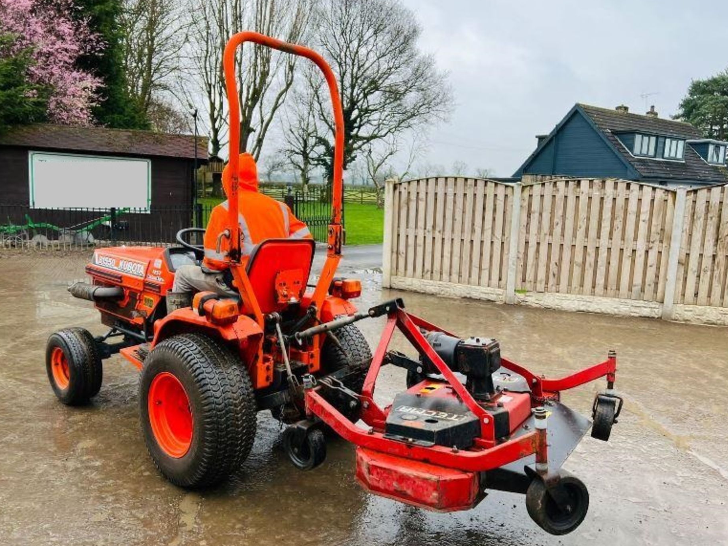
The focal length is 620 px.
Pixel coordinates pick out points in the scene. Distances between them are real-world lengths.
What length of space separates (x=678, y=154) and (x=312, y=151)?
64.6 feet

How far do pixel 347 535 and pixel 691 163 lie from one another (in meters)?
36.0

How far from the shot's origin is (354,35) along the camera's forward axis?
109 feet

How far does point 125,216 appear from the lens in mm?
16053

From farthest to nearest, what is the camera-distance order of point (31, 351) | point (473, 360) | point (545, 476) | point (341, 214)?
1. point (31, 351)
2. point (341, 214)
3. point (473, 360)
4. point (545, 476)

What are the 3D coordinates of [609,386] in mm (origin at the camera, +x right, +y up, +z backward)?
(1296, -601, -3308)

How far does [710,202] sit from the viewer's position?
800 cm

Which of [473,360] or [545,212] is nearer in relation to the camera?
[473,360]

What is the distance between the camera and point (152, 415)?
146 inches

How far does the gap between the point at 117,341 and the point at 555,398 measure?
509 cm

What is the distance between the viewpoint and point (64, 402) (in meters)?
4.77

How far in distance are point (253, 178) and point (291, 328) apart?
0.97 meters

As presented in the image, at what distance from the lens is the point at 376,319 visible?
8.49m

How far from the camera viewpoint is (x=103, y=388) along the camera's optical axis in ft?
17.1

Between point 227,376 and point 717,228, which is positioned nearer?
point 227,376

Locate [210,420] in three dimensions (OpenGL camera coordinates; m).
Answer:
(-0.80, -0.77, -3.26)

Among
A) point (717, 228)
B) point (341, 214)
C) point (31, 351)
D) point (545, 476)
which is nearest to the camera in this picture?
point (545, 476)

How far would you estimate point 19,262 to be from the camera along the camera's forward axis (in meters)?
12.6

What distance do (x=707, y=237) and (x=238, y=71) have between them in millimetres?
19500

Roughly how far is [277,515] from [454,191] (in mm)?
6865

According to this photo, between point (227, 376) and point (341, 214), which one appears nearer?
point (227, 376)

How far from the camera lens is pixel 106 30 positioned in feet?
68.7

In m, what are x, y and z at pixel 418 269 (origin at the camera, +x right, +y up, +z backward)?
(0.87, 0.05, -9.98)
